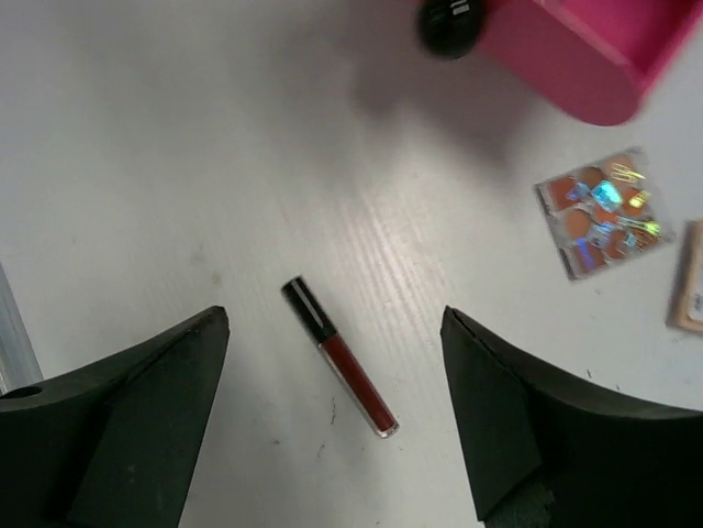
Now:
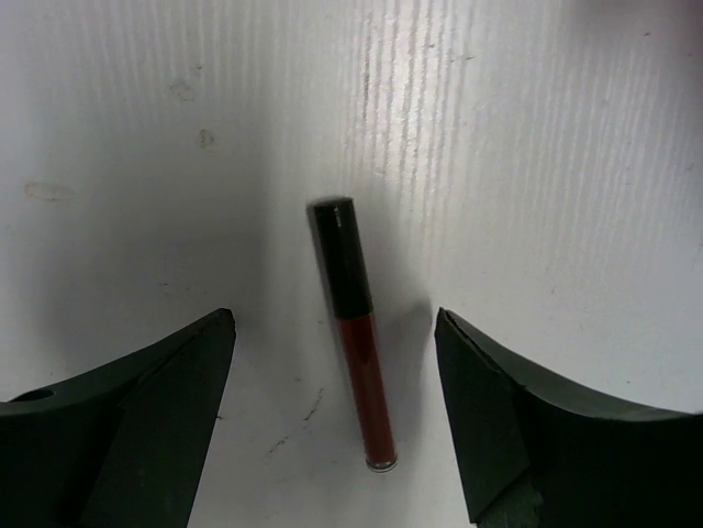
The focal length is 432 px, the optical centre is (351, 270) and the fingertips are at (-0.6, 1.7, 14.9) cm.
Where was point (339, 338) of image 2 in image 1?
[329, 360]
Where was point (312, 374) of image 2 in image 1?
[324, 391]
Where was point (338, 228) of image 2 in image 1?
[297, 291]
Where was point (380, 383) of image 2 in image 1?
[361, 369]
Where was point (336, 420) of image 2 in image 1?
[351, 417]
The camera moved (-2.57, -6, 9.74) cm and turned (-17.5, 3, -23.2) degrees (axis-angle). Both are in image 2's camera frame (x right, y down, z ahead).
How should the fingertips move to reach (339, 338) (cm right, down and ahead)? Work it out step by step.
Same point in image 1: (329, 360)
Lens distortion: small
With the camera's turn undone = (329, 360) rotated by (17.5, -3, 23.2) degrees = (300, 210)
Disparity in y = 210 - 338 = -128 px
Pixels from centre = 210 - 270 = -60 px
Depth = (focal length · move down - pixels from centre · move ahead) / disparity = (432 · (-6) - (-60) · 9.74) / (-128) = (-2592 - (-584.4)) / (-128) = -2007.6 / (-128) = 15.7 cm
Right of the camera = (x - centre x) · depth / focal length = (339 - 351) · 15.7 / 432 = -0.4 cm
Down from the camera = (y - centre y) · depth / focal length = (338 - 270) · 15.7 / 432 = 2.5 cm
From the fingertips = (right, down, depth) - fingertips = (-0.4, 2.5, 15.7) - (-0.6, 1.7, 14.9) = (0.2, 0.8, 0.8) cm
Between the fingers? maybe
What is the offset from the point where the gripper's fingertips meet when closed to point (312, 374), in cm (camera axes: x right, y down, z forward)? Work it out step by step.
Same point in image 1: (324, 391)
Lens distortion: small
With the camera's turn undone = (324, 391) rotated by (17.5, -3, 23.2) degrees = (285, 236)
Disparity in y = 236 - 374 = -138 px
Pixels from centre = 236 - 270 = -34 px
Depth = (focal length · move down - pixels from centre · move ahead) / disparity = (432 · (-6) - (-34) · 9.74) / (-138) = (-2592 - (-331.16)) / (-138) = -2260.84 / (-138) = 16.4 cm
Right of the camera = (x - centre x) · depth / focal length = (312 - 351) · 16.4 / 432 = -1.5 cm
Down from the camera = (y - centre y) · depth / focal length = (374 - 270) · 16.4 / 432 = 3.9 cm
From the fingertips = (right, down, depth) - fingertips = (-1.5, 3.9, 16.4) - (-0.6, 1.7, 14.9) = (-0.9, 2.2, 1.5) cm
Between the fingers? no
